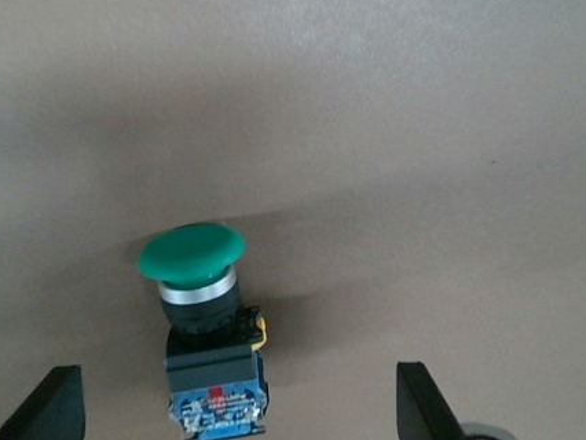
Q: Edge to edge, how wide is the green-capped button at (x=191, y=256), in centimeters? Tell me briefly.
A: The real-world width of the green-capped button at (x=191, y=256) is close to 3.9 cm.
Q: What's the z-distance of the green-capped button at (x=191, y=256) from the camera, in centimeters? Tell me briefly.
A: In camera coordinates, the green-capped button at (x=191, y=256) has a depth of 19.1 cm.
